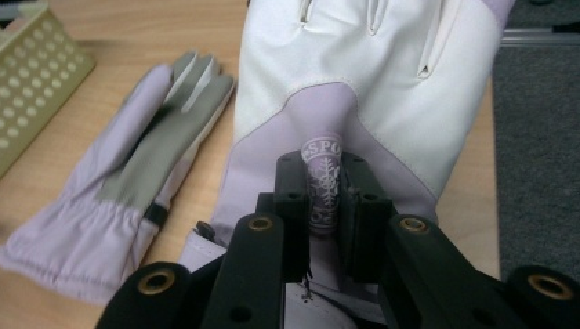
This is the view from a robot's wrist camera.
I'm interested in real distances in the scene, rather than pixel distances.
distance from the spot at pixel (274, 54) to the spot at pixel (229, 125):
15 centimetres
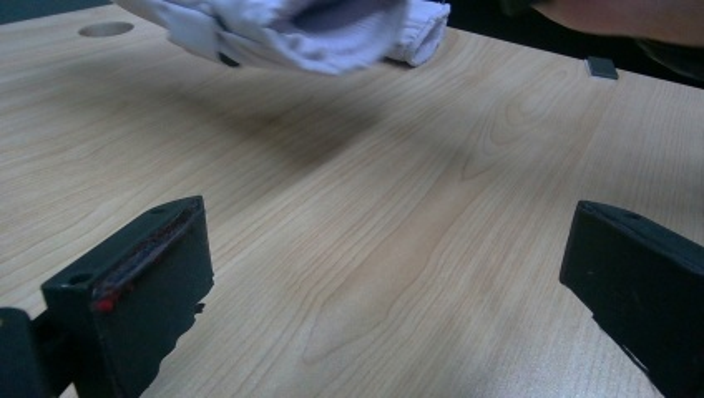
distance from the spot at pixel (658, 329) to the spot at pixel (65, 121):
30 centimetres
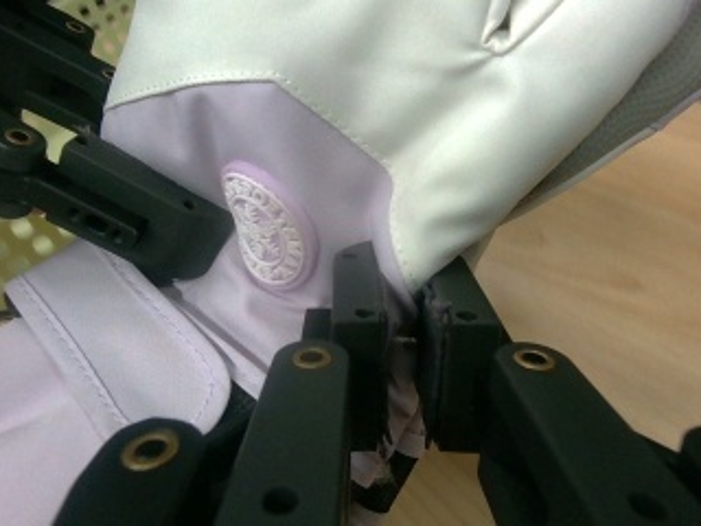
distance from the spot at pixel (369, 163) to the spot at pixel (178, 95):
4 centimetres
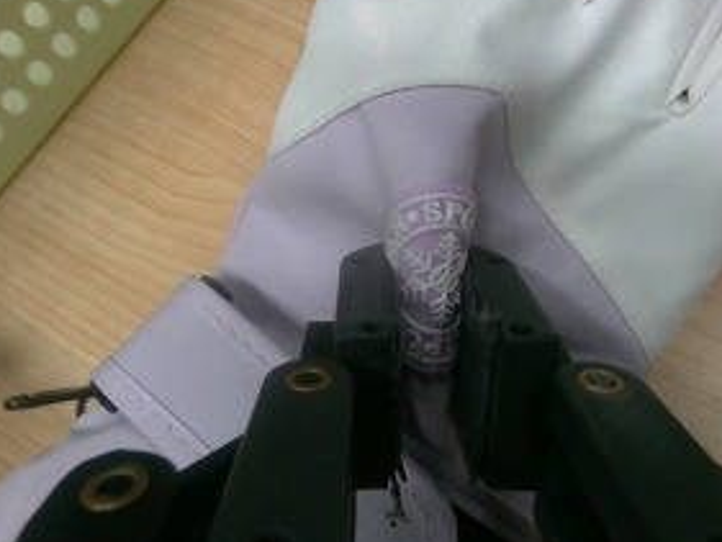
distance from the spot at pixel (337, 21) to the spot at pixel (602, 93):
5 centimetres
